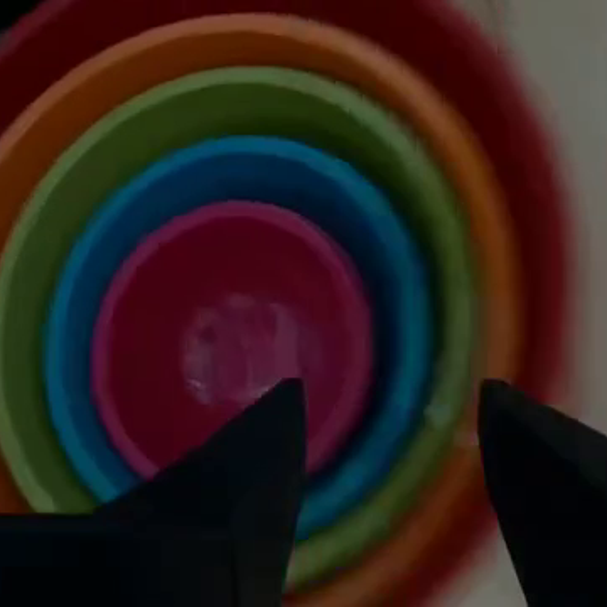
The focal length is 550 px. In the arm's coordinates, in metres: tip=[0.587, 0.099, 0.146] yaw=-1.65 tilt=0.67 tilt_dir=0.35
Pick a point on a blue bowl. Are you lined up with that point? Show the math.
Blue bowl: pixel (265, 169)
Spot straight below the gripper: (439, 413)
Gap right in the image ≈ -0.065 m
Gap up in the image ≈ 0.096 m
Image right, in the arm's axes = (cos(yaw), sin(yaw)) = (cos(-1.65), sin(-1.65)) = (-0.079, -0.997)
Image up, in the arm's axes = (-sin(yaw), cos(yaw)) = (0.997, -0.079)
Move = gap right × image right + gap up × image up = -0.065 × (-0.079, -0.997) + 0.096 × (0.997, -0.079) = (0.101, 0.057) m
Target = tip + move = (0.587, 0.099) + (0.101, 0.057) = (0.688, 0.156) m
Distance to move = √(0.101² + 0.057²) = 0.116 m
Lined up (within 0.02 m)? 0.116 ≥ 0.02, so no
